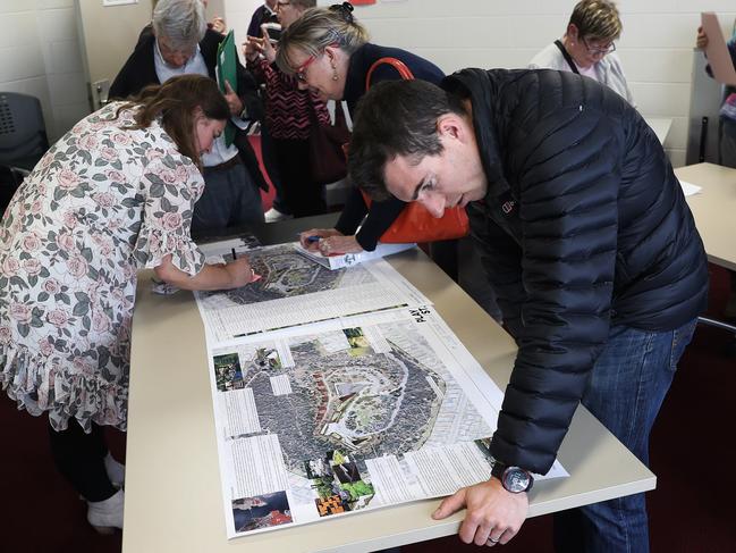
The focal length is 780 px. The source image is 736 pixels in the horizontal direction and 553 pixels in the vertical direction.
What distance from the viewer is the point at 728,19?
3.95 meters

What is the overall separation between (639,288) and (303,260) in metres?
0.94

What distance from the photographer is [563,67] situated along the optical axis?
10.3 ft

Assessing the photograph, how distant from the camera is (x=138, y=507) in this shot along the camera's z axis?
1136 mm

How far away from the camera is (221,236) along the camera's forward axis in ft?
7.45

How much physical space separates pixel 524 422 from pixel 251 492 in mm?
411

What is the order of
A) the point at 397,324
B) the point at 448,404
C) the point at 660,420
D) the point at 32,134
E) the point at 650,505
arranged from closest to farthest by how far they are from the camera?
the point at 448,404 < the point at 397,324 < the point at 650,505 < the point at 660,420 < the point at 32,134

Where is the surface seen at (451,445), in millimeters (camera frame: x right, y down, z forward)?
(132, 265, 1217)

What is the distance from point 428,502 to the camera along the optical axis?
111 centimetres

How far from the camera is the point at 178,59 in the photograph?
2730mm

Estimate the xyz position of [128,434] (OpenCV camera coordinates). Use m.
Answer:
(-0.40, 0.26, 1.30)

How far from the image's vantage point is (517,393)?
3.67ft

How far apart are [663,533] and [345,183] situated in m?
3.23

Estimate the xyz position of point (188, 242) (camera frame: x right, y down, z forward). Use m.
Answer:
(-0.40, -0.08, 1.75)

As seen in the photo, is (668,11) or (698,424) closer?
(698,424)

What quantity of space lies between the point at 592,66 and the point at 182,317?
2225 millimetres

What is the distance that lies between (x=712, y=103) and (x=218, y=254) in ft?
10.2

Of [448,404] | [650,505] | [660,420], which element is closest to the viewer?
[448,404]

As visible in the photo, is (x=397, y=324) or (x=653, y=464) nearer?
(x=397, y=324)

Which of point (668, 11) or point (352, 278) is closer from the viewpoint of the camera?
point (352, 278)

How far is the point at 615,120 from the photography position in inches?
45.1

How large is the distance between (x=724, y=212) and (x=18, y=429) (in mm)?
2510

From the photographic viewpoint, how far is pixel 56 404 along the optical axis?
186cm
